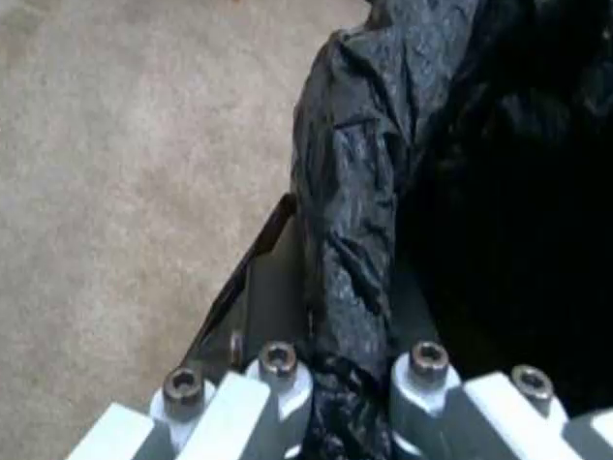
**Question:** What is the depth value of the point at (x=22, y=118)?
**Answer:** It's about 54.9 cm away.

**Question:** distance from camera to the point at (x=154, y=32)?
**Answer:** Its depth is about 77.3 cm.

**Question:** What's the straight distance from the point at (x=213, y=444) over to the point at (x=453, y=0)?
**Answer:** About 11.6 cm apart.

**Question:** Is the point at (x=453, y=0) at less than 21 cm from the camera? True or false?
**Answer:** true

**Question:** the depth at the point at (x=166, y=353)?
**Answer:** The camera is 47.6 cm from the point at (x=166, y=353).

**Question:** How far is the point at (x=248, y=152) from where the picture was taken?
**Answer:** The depth is 71.7 cm.

